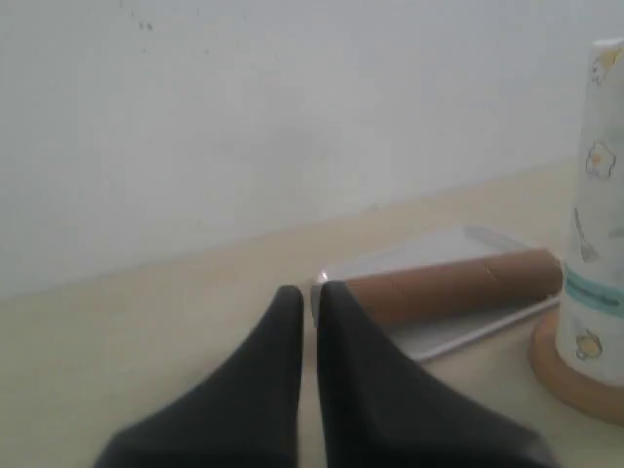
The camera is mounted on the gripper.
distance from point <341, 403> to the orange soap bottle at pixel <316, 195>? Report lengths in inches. not visible
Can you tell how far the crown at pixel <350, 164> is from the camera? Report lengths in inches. not visible
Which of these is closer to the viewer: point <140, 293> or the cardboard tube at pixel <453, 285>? the cardboard tube at pixel <453, 285>
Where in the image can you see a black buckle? no black buckle visible
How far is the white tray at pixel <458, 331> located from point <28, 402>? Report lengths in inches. ~15.7 inches
